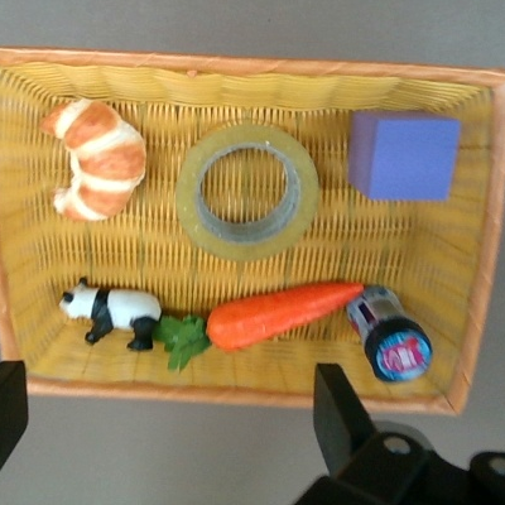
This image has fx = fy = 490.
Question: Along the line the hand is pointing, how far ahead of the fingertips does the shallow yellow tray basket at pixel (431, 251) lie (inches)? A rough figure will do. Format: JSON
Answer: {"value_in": 10}

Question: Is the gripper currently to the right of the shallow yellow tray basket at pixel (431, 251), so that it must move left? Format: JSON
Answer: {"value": false}

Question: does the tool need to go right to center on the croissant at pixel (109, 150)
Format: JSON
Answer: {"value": false}

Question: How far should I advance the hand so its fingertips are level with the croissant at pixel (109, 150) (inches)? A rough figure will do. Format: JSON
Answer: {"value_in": 9}

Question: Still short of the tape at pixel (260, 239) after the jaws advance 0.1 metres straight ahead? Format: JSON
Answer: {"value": true}

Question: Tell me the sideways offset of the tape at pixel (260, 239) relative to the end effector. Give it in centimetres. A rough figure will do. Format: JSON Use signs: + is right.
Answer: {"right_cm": 6}

